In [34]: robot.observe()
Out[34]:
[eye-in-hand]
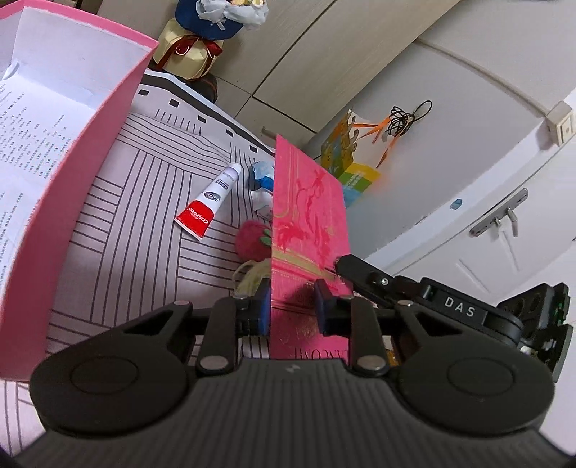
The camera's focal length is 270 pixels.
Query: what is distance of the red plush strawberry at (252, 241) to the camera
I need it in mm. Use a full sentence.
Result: The photo places the red plush strawberry at (252, 241) at a depth of 271 millimeters.
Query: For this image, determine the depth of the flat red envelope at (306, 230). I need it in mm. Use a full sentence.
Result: Seen from the camera, the flat red envelope at (306, 230) lies at a depth of 189 millimeters.
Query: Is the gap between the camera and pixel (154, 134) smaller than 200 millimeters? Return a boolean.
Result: false
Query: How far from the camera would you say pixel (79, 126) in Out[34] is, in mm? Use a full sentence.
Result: From the lens, pixel (79, 126) in Out[34] is about 209 millimeters away.
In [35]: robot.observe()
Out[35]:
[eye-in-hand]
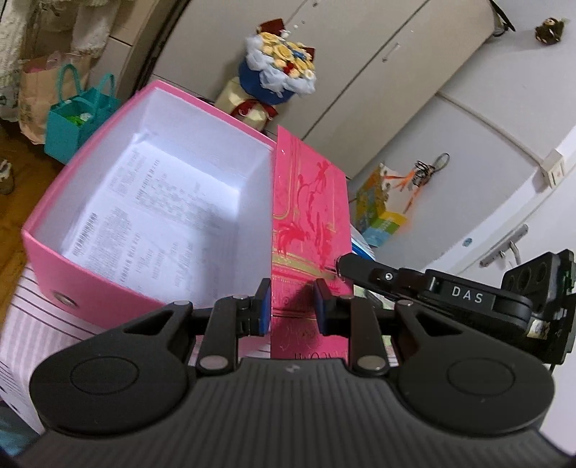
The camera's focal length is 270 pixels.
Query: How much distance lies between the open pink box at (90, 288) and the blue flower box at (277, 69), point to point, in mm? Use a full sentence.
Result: The real-world distance between the open pink box at (90, 288) and the blue flower box at (277, 69) is approximately 724 millimeters.
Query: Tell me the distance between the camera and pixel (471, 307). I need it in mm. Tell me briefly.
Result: Along the camera's viewing axis, pixel (471, 307) is 131 millimeters out.
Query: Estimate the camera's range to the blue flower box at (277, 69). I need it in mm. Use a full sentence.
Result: From the viewpoint of this photo, the blue flower box at (277, 69) is 673 millimeters away.
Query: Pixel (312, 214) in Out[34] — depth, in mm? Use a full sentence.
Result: The range from the camera to pixel (312, 214) in Out[34] is 201 millimeters.
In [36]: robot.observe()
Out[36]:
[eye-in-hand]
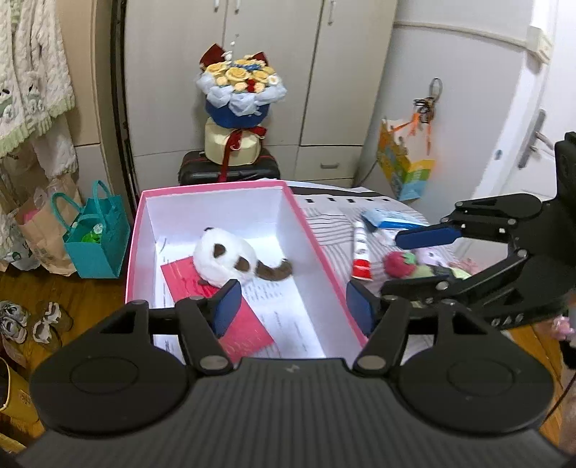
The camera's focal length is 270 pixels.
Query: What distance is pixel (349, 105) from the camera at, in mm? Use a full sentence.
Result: Relative to the camera, pixel (349, 105) sits at a depth of 1104 millimeters.
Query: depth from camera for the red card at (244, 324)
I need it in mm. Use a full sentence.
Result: The distance from the camera to the red card at (244, 324) is 321 millimeters.
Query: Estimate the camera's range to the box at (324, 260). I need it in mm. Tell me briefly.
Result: The depth of the box at (324, 260) is 294 millimeters.
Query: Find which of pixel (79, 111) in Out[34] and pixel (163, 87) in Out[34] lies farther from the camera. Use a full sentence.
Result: Between pixel (79, 111) in Out[34] and pixel (163, 87) in Out[34], the object deeper in the scene is pixel (163, 87) in Out[34].
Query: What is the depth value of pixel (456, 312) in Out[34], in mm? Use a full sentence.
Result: The camera is separated from pixel (456, 312) in Out[34] by 137 millimeters.
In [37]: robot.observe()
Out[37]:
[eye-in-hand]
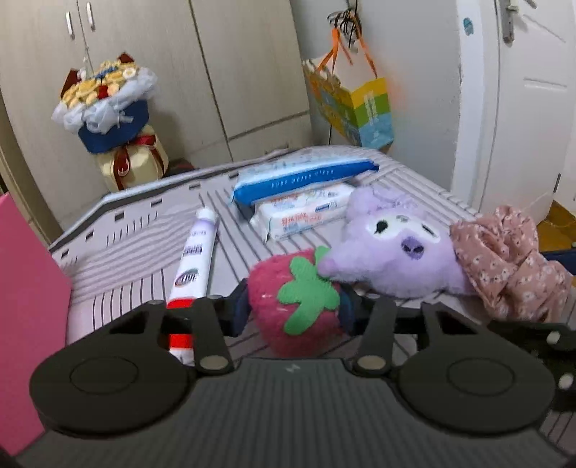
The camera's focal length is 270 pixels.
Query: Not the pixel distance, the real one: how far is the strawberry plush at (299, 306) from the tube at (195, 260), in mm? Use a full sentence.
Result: Between the strawberry plush at (299, 306) and the tube at (195, 260), the distance is 97 millimeters.
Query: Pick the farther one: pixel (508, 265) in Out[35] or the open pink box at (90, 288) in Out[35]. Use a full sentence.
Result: Seen from the camera, of pixel (508, 265) in Out[35] and the open pink box at (90, 288) in Out[35] the further one is pixel (508, 265) in Out[35].
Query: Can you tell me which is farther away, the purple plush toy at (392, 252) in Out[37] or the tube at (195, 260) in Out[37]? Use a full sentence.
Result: Out of the purple plush toy at (392, 252) in Out[37] and the tube at (195, 260) in Out[37], the one further from the camera is the tube.
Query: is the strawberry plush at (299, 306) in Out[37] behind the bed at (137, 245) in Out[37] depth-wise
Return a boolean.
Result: false
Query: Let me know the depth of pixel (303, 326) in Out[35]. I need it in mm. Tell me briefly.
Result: The camera depth at pixel (303, 326) in Out[35] is 151 millimeters.
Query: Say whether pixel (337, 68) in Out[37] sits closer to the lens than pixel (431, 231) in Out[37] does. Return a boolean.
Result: false
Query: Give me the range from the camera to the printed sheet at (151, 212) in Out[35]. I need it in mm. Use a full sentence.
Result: The photo places the printed sheet at (151, 212) in Out[35] at a depth of 306 millimeters.
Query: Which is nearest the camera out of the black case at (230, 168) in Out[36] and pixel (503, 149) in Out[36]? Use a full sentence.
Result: The black case at (230, 168) in Out[36] and pixel (503, 149) in Out[36] differ in depth, and the closer of them is pixel (503, 149) in Out[36].
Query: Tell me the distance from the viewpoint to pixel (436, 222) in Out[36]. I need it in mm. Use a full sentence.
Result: In camera coordinates, pixel (436, 222) in Out[36] has a depth of 877 millimeters.
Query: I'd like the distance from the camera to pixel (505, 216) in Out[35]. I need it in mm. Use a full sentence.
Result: The range from the camera to pixel (505, 216) in Out[35] is 646 millimeters.
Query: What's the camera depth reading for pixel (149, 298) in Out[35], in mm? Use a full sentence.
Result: By my estimate, pixel (149, 298) in Out[35] is 146 millimeters from the camera.
